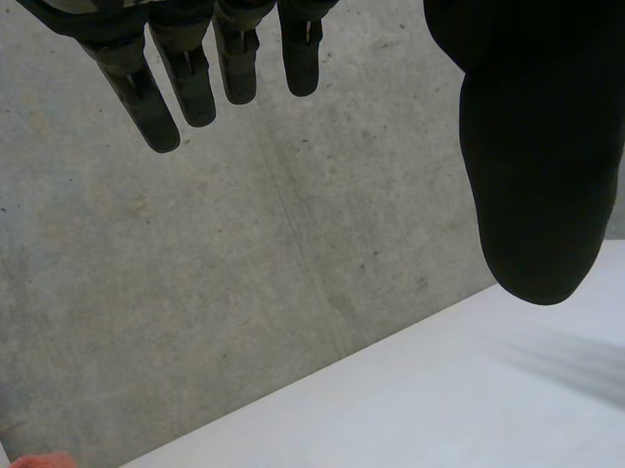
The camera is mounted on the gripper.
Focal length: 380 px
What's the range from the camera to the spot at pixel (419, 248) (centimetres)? 80.6
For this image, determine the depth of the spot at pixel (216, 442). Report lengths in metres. 0.605
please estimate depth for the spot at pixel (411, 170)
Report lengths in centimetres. 80.6
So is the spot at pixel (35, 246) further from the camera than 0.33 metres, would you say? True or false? true
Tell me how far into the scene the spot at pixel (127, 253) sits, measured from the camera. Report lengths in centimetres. 66.2
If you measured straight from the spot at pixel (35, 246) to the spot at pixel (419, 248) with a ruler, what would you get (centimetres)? 70.4
